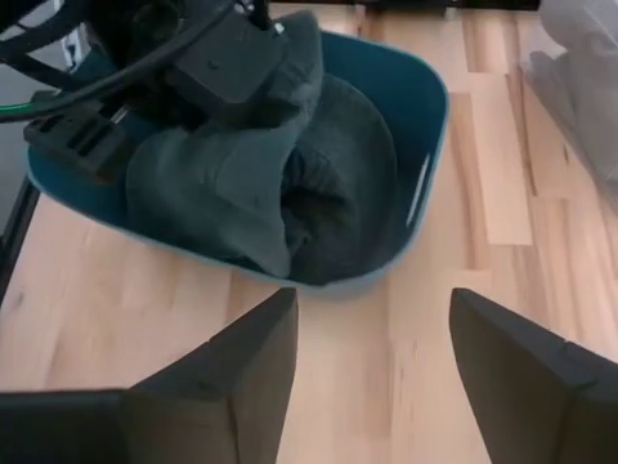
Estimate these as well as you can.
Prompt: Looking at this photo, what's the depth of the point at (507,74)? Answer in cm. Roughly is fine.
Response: 45 cm.

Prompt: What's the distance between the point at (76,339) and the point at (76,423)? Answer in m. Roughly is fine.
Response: 0.38 m.

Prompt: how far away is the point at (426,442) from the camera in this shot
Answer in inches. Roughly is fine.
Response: 12 in.

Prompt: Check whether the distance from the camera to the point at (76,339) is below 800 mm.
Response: Yep.

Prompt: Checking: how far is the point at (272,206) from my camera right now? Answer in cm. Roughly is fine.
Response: 25 cm.

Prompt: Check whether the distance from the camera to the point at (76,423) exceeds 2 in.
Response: Nope.

